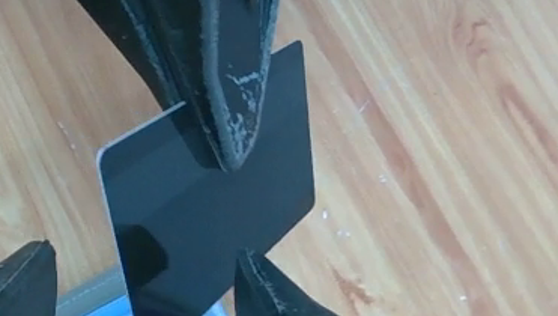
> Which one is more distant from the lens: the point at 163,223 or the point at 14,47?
the point at 14,47
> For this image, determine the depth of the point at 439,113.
36.0 cm
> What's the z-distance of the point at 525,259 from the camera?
35.6 cm
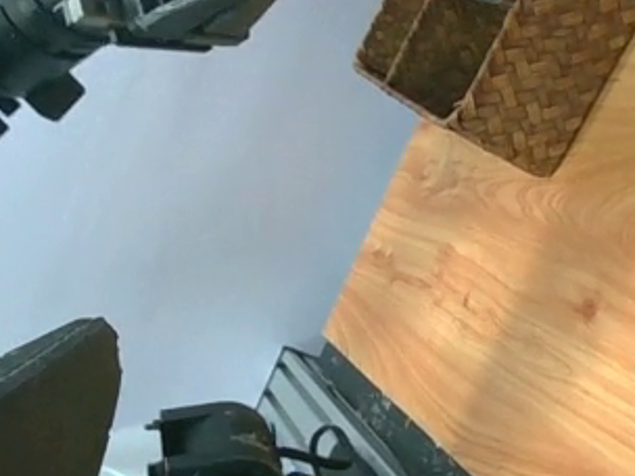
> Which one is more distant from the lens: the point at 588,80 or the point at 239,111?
the point at 239,111
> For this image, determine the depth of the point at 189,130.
80.3 cm
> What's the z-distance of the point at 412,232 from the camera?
71.7 cm
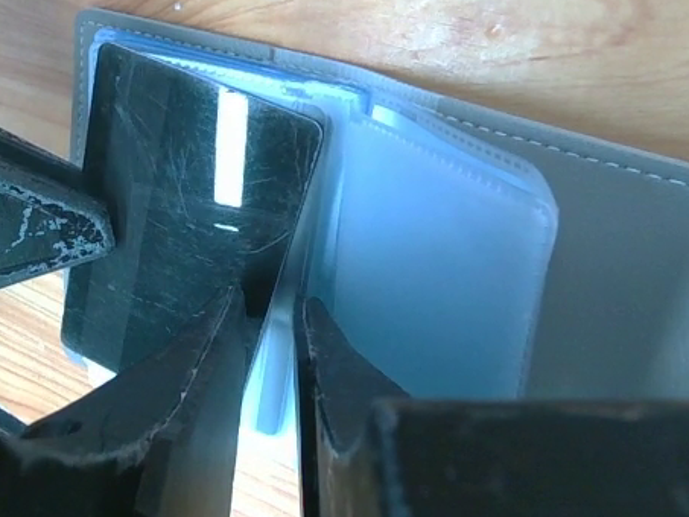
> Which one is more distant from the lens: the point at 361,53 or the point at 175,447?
the point at 361,53
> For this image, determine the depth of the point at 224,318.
12.1 cm
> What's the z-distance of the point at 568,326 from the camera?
12.9 cm
